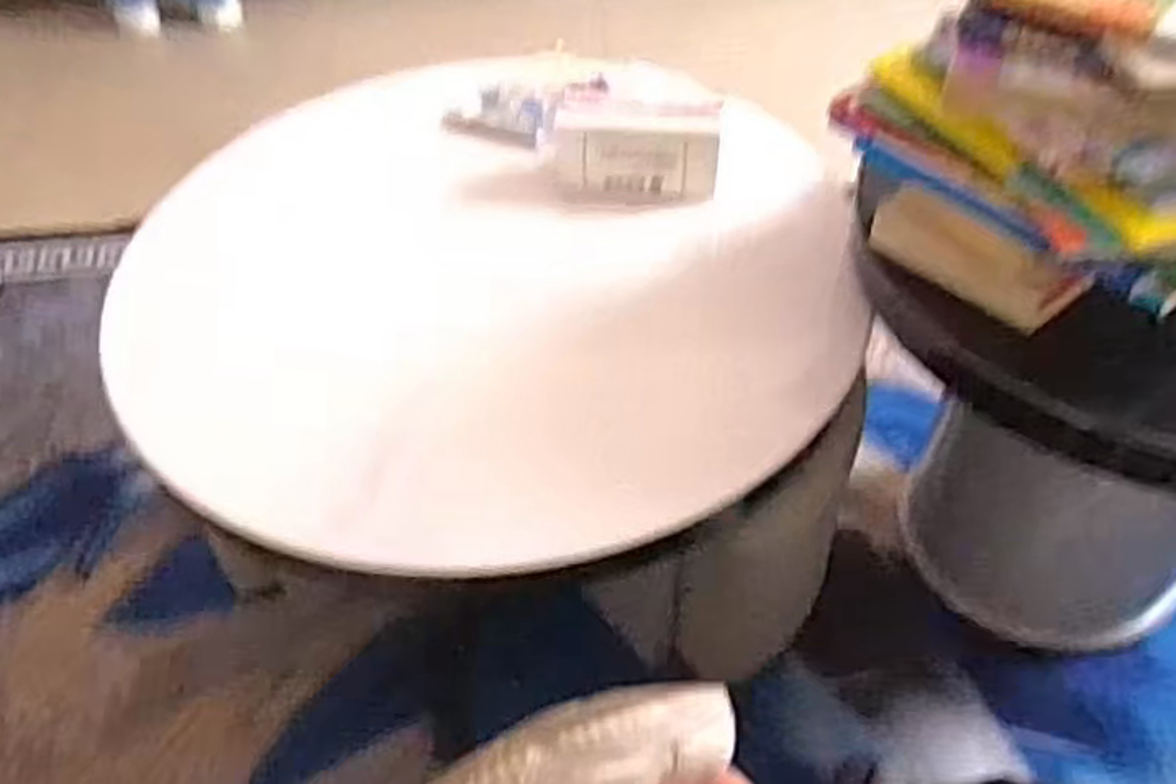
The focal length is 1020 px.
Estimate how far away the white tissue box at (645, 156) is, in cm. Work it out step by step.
Edges: (548, 143), (718, 156)
Real size ≈ 18.8 cm
Size in the image = √((718 − 548)² + (156 − 143)²) = 170 px
Distance = focal length × real size / size in the image = 1020 × 18.8 / 170 = 112.8 cm
